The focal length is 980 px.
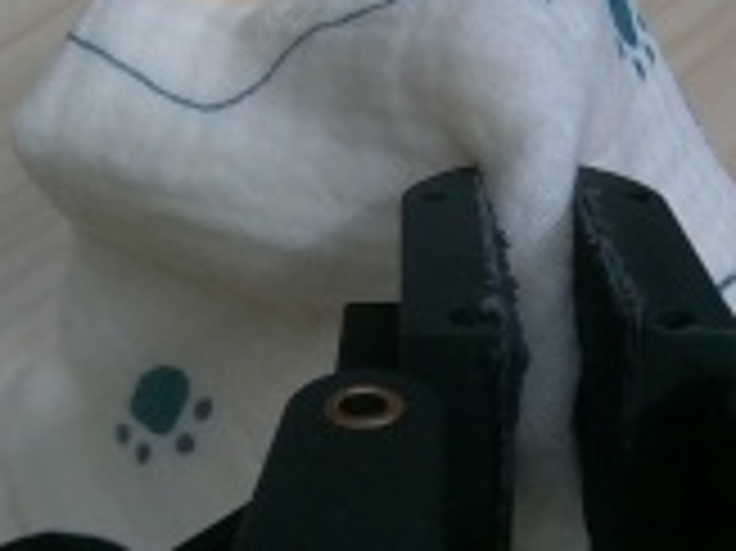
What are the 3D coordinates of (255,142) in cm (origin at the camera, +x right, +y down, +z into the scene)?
(-1.3, -1.6, 11.8)

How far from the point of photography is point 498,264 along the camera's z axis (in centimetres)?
8.8

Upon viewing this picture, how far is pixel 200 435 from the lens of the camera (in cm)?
14.4

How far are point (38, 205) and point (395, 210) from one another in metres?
0.102

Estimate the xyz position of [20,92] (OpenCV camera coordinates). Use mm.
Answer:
(-71, -38, 203)

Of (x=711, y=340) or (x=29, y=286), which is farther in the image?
(x=29, y=286)

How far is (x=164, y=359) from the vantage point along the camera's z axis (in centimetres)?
14.8

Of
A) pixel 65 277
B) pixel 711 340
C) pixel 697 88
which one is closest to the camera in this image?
pixel 711 340

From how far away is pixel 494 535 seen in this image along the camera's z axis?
0.079 m

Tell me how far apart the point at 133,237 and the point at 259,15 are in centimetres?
3.4

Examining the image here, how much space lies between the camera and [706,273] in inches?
3.21

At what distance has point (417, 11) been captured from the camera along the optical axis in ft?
0.325

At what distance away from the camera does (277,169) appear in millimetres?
117

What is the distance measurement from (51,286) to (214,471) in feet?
0.198

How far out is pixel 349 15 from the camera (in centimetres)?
10.6

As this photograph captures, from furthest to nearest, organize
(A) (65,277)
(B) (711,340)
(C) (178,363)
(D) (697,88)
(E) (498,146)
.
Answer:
(D) (697,88), (A) (65,277), (C) (178,363), (E) (498,146), (B) (711,340)

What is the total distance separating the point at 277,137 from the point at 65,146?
0.028m

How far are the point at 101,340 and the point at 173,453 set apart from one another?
2.4 centimetres

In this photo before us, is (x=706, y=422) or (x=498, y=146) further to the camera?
(x=498, y=146)

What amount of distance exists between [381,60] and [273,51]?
0.019m

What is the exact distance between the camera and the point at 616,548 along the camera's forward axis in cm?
8.2

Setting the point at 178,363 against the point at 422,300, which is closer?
the point at 422,300

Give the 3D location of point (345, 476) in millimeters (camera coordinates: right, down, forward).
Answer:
(-1, 13, 64)
